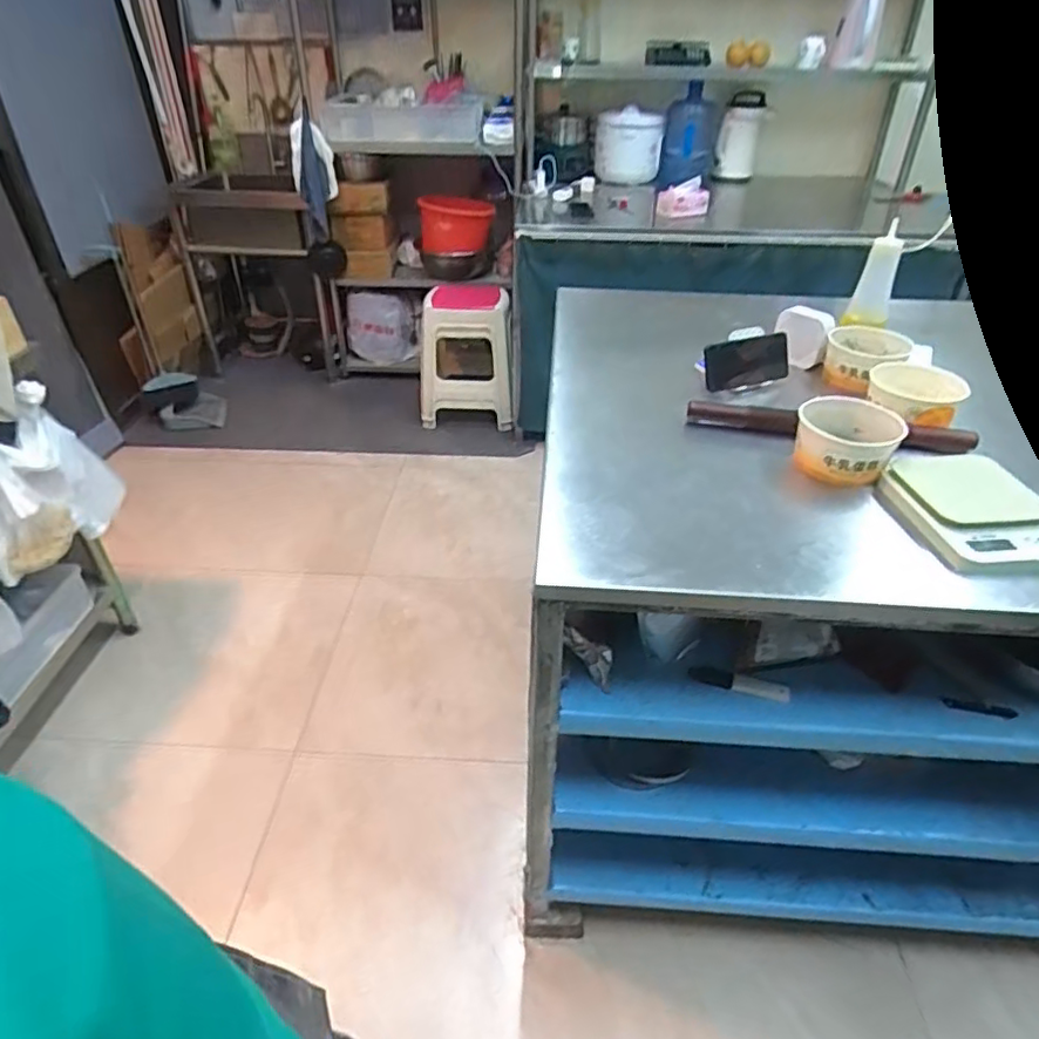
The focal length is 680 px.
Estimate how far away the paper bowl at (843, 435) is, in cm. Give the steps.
Opposite edges: (795, 435), (907, 435)
True size across the line of sight ≈ 15.4 cm
Apparent size = 907 - 795 = 112 px
Depth = focal length * true size / apparent size = 680 * 15.4 / 112 = 93.5 cm
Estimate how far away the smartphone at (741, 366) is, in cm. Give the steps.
Opposite edges: (704, 369), (788, 357)
True size across the line of sight ≈ 13.9 cm
Apparent size = sqrt((788 - 704)^2 + (369 - 357)^2) = 85 px
Depth = focal length * true size / apparent size = 680 * 13.9 / 85 = 111.2 cm
